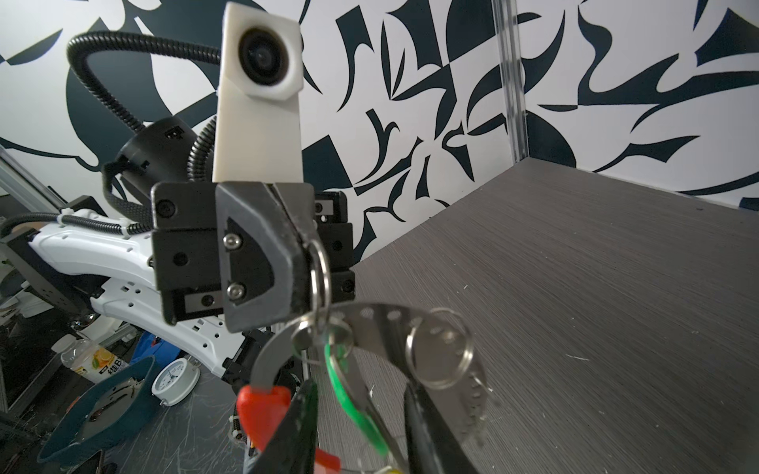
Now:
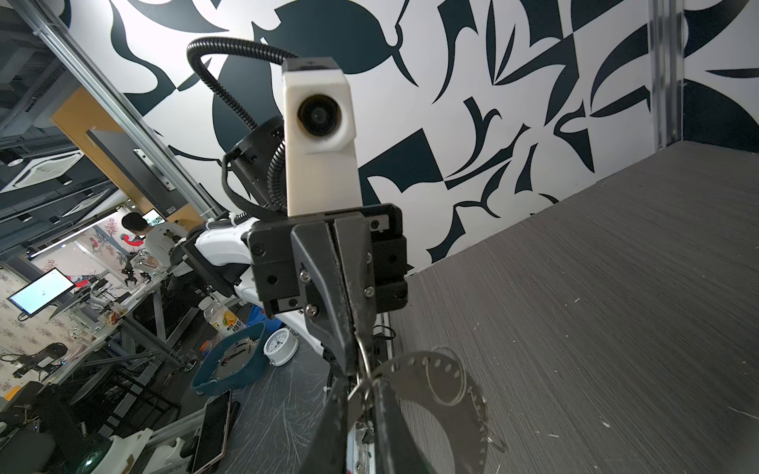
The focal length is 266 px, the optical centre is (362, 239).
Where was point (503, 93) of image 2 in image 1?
[399, 108]
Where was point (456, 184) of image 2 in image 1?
[364, 191]
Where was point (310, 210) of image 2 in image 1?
moved
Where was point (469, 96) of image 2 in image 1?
[370, 108]
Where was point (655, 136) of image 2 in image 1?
[512, 153]
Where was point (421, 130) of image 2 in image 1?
[328, 137]
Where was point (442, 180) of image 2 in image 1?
[352, 187]
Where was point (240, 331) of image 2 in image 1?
[119, 372]
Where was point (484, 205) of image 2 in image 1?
[391, 211]
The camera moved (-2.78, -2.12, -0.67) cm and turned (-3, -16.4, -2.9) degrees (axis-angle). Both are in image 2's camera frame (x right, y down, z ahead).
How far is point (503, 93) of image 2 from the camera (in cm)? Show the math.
Same point in image 1: (399, 108)
Lens distortion: small, but non-square pixels can throw off triangulation
Estimated depth: about 58.1 cm
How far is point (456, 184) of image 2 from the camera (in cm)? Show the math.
Same point in image 1: (364, 191)
Lens distortion: small
Without the rotation = (364, 191) rotated by (3, 16.4, 2.9) degrees = (446, 176)
Disparity in x = 446 - 456 = -10 px
Pixels from centre = 446 - 362 = 84 px
Depth = (focal length * move right - pixels from centre * move ahead) / disparity = (266 * (-2.78) - 84 * (-0.67)) / (-10) = (-739.48 - (-56.28)) / (-10) = -683.2 / (-10) = 68.3 cm
